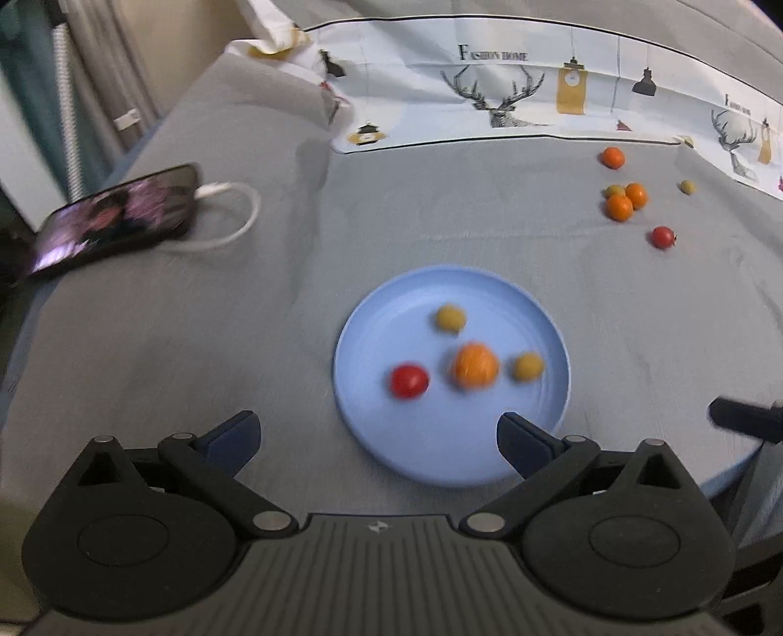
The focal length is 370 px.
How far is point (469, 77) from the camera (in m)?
0.509
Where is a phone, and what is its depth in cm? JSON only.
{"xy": [118, 220], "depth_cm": 20.3}
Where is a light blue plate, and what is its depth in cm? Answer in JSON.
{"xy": [372, 304], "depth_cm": 32.8}
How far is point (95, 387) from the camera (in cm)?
15.9
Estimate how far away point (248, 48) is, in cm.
34.1
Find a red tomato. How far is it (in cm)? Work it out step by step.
Pixel: (409, 380)
Endpoints: (387, 381), (429, 381)
Size in pixels = 429 − 387 = 42 px
Actual size ≈ 3.4 cm
Depth = focal length × actual size / size in pixels = 370 × 3.4 / 42 = 30.0 cm
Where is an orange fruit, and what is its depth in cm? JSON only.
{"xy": [475, 366], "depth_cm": 28.3}
